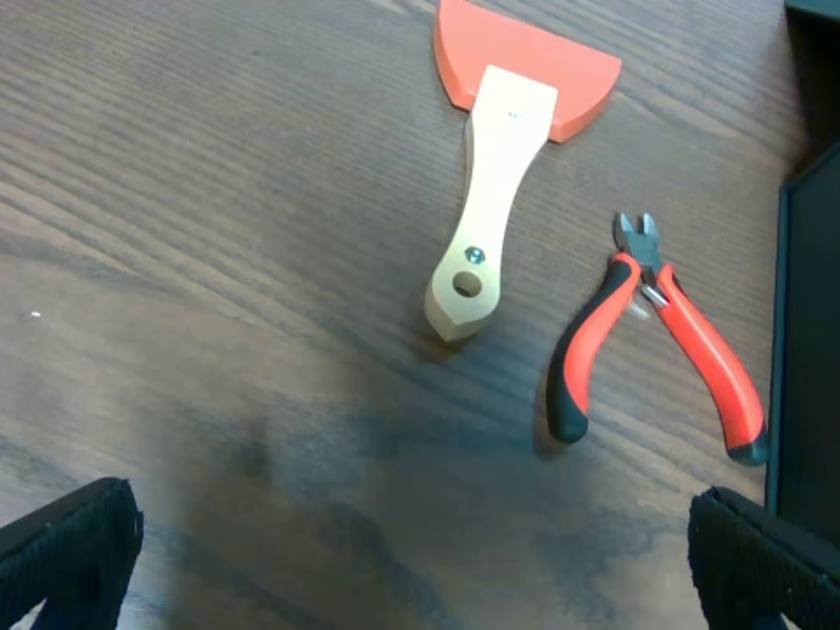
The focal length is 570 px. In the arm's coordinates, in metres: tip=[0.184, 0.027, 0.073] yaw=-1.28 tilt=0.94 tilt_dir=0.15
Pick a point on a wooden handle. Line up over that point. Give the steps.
Wooden handle: at (515, 102)
Spot straight below the gripper: (360, 557)
Offset right in the picture: about 0.054 m
Offset up in the picture: about 0.179 m
Picture right, in the arm's axes = (cos(yaw), sin(yaw)) = (cos(-1.28), sin(-1.28)) = (0.287, -0.958)
Picture up, in the arm's axes = (-sin(yaw), cos(yaw)) = (0.958, 0.287)
Move = offset right * picture right + offset up * picture up = 0.054 * (0.287, -0.958) + 0.179 * (0.958, 0.287) = (0.187, 0.000) m
New position = tip + move = (0.184, 0.027) + (0.187, 0.000) = (0.371, 0.027) m
Distance to move = sqrt(0.187^2 + 0.000^2) = 0.187 m
Lined up before moving (within 0.02 m)? 0.187 >= 0.02, so no
